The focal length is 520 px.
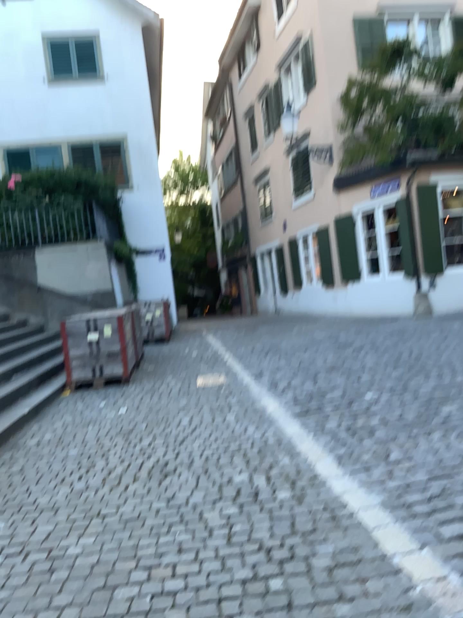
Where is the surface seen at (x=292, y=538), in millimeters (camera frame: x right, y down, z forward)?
(298, 1145, 2525)

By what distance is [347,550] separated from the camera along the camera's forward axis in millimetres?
2367

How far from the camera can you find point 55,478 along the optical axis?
3.65 meters

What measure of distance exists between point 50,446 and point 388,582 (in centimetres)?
316

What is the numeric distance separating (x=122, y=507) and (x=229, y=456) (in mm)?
947

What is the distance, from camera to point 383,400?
4.57 metres

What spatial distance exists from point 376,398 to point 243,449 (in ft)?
4.80

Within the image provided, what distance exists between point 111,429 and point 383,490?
2639 mm

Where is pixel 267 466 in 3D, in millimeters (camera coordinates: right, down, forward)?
(251, 1103, 3510)

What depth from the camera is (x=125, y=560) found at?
97.3 inches

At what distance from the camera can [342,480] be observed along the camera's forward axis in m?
3.12

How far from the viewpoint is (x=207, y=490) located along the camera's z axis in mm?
3207

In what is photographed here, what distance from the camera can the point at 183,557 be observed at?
8.02ft

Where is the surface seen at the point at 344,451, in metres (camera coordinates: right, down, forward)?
(0.78, 1.02, 3.57)

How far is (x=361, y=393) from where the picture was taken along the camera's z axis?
16.1 ft

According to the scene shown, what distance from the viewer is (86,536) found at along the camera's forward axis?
2.75 meters
